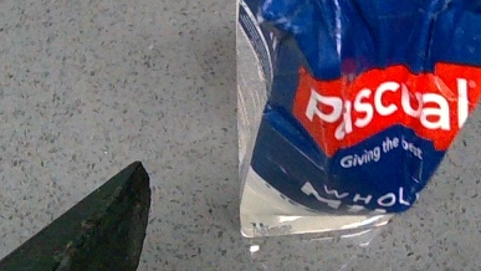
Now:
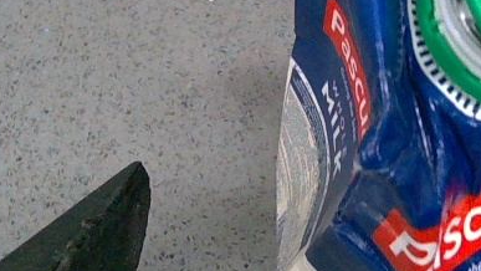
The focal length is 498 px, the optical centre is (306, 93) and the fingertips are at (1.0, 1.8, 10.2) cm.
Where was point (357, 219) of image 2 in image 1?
[281, 100]
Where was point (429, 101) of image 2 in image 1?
out of view
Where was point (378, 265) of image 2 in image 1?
[301, 140]
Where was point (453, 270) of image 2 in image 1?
[366, 139]
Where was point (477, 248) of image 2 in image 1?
[391, 123]
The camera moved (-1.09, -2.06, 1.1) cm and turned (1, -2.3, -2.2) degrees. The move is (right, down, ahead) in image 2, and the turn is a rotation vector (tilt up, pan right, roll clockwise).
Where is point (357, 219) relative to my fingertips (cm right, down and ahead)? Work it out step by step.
In image 1: (281, 100)
Lens distortion: small
Corrected for the turn = (281, 100) rotated by (-1, 2.3, 2.2) degrees = (301, 108)
Disparity in y = 108 - 219 = -111 px
Pixels from centre = 108 - 93 = 15 px
Depth = (focal length * move down - pixels from centre * move ahead) / disparity = (498 * (-2.06) - 15 * 1.1) / (-111) = (-1025.88 - 16.5) / (-111) = -1042.38 / (-111) = 9.4 cm
Right of the camera = (x - centre x) * depth / focal length = (357 - 306) * 9.4 / 498 = 1.0 cm
Down from the camera = (y - centre y) * depth / focal length = (219 - 93) * 9.4 / 498 = 2.4 cm
Offset = (right, down, depth) - fingertips = (1.0, 2.4, 9.4) - (1.0, 1.8, 10.2) = (0.0, 0.6, -0.8) cm
Between the fingers? yes
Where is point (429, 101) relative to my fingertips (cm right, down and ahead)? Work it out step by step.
In image 1: out of view, so can't triangulate
Estimated depth ~ 7.5 cm
Right of the camera = (x - centre x) * depth / focal length = (429 - 306) * 7.5 / 498 = 1.9 cm
Down from the camera = (y - centre y) * depth / focal length = (101 - 93) * 7.5 / 498 = 0.1 cm
Offset = (right, down, depth) - fingertips = (1.9, 0.1, 7.5) - (1.0, 1.8, 10.2) = (0.9, -1.7, -2.7) cm
Between the fingers? no
